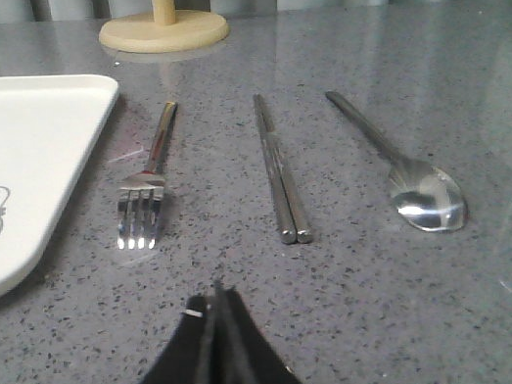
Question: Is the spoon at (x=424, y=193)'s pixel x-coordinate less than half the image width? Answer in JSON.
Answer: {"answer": "no"}

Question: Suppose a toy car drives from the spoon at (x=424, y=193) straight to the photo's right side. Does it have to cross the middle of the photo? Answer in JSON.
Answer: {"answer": "no"}

